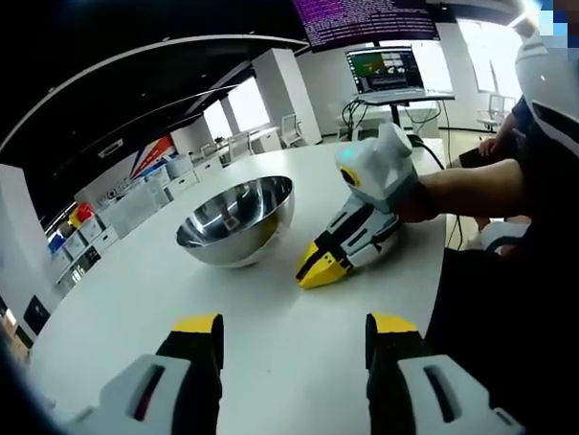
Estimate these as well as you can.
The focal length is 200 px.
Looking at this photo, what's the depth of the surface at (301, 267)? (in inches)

9.8 in.

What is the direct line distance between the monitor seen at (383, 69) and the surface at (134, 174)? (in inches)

316.2 in.

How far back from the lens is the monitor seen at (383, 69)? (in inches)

25.7 in.

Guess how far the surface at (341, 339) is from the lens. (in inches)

6.5 in.

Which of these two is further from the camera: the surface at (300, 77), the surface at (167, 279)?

The surface at (300, 77).

